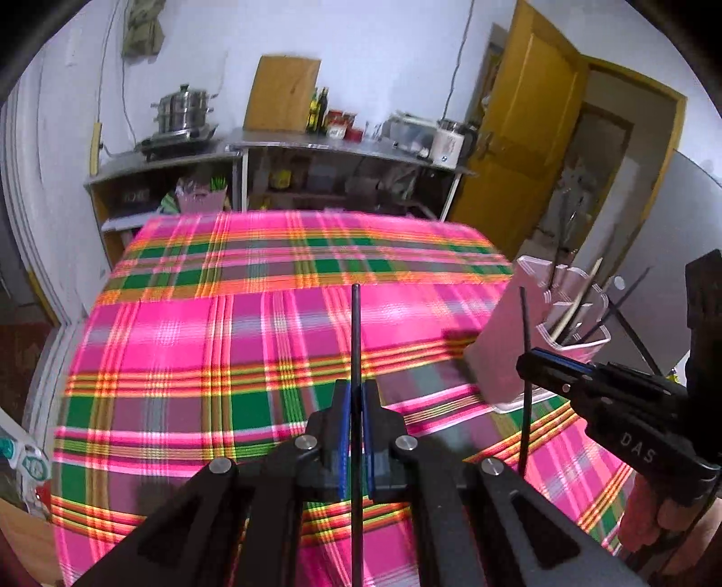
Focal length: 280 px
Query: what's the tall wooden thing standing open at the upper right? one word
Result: Door
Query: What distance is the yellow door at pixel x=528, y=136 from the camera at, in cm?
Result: 117.1 cm
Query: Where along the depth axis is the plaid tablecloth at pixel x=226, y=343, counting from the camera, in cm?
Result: 26.5 cm
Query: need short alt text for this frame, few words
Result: Gripper holding a black stick over plaid cloth
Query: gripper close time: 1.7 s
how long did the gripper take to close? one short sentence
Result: The gripper took 1.7 s to close.
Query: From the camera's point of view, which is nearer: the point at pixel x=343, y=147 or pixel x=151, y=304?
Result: Pixel x=151, y=304
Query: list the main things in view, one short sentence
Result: There's a plaid tablecloth, two black grippers, dark sticks, a pink basket, a metal pot, a wooden board, bottles and an open door.
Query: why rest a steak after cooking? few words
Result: So it keeps more of its juices
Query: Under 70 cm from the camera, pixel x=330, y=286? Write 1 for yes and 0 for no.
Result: 1
